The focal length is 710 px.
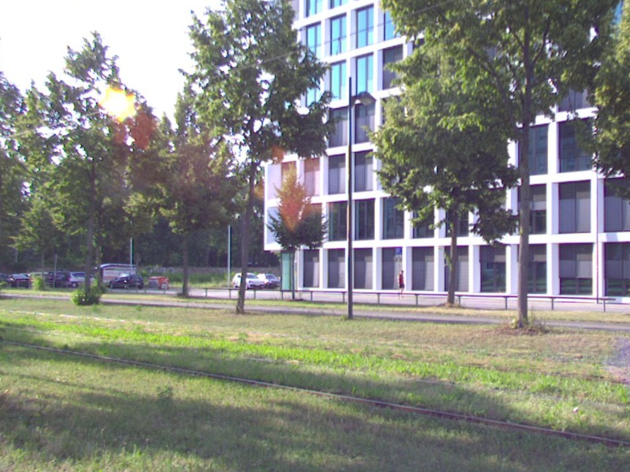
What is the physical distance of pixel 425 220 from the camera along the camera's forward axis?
102 feet

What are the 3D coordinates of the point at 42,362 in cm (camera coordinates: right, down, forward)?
(-426, 195, 1154)

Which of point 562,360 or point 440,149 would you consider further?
point 440,149

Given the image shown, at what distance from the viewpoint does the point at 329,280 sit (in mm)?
52706

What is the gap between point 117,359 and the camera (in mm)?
11831

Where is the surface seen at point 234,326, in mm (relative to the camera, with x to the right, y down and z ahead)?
(-2080, 2320, 18787)

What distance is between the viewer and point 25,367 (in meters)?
11.1

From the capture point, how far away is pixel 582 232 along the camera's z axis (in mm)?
38133

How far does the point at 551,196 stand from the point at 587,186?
215cm

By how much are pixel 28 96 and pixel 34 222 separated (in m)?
30.8

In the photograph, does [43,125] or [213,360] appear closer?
[213,360]

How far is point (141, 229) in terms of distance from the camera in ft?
167

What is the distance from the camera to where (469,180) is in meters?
27.1

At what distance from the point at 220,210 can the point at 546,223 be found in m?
18.7

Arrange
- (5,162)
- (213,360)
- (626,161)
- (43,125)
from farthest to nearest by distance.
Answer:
(5,162) > (43,125) > (626,161) > (213,360)

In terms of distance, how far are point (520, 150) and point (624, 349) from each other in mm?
4959

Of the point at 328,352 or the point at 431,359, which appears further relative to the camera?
the point at 328,352

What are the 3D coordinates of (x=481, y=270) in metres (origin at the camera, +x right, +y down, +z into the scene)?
(10.38, 2.10, 43.13)

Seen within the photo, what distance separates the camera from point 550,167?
39.4 m

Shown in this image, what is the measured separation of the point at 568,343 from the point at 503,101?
533cm

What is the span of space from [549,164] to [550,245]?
4509 millimetres

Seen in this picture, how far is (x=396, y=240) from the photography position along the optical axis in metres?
48.4

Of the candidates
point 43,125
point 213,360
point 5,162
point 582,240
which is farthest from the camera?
point 582,240
